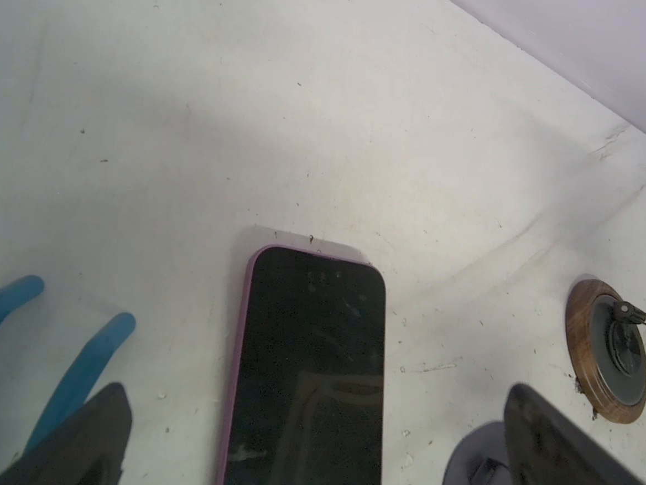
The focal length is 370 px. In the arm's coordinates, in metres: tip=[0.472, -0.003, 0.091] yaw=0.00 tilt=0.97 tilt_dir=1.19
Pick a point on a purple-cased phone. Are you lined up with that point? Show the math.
Purple-cased phone: pixel (305, 383)
Where the gripper would land if it went straight down: (247, 391)
Error right in the image ≈ 0.025 m
Error up in the image ≈ 0.002 m
Image right, in the arm's axes = (cos(yaw), sin(yaw)) = (cos(0.00), sin(0.00)) = (1.000, 0.000)
Image up, in the arm's axes = (-sin(yaw), cos(yaw)) = (0.000, 1.000)
Move = error right × image right + error up × image up = 0.025 × (1.000, 0.000) + 0.002 × (0.000, 1.000) = (0.025, 0.002) m
New position = tip + move = (0.472, -0.003) + (0.025, 0.002) = (0.497, -0.001) m
Distance to move = √(0.025² + 0.002²) = 0.025 m
Lined up (within 0.02 m)? 0.025 ≥ 0.02, so no
